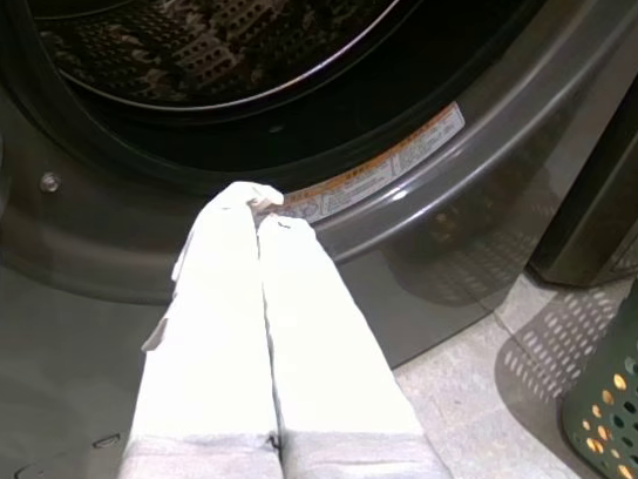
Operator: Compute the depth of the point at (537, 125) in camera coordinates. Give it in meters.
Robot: 0.68 m
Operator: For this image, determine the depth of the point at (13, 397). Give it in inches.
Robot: 21 in
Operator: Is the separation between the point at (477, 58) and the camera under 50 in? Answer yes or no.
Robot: yes
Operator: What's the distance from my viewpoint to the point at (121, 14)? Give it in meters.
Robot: 0.85 m
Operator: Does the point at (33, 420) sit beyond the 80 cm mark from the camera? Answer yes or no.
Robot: no
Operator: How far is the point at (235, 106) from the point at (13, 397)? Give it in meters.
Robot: 0.29 m
